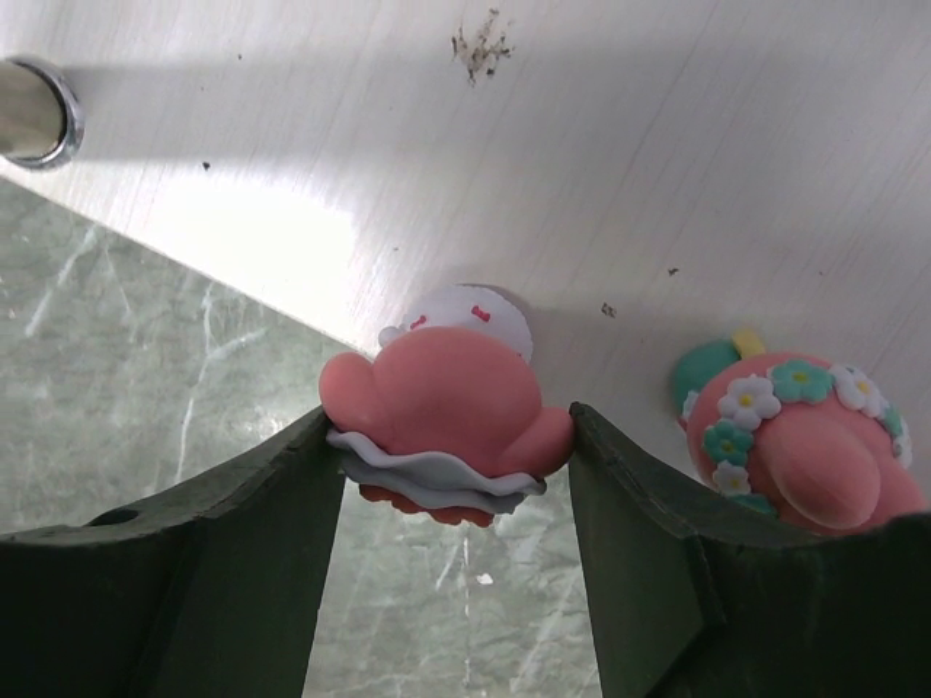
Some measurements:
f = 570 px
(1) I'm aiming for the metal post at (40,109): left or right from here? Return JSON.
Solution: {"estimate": "left"}
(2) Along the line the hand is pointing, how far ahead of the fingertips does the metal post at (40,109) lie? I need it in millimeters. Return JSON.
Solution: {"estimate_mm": 65}
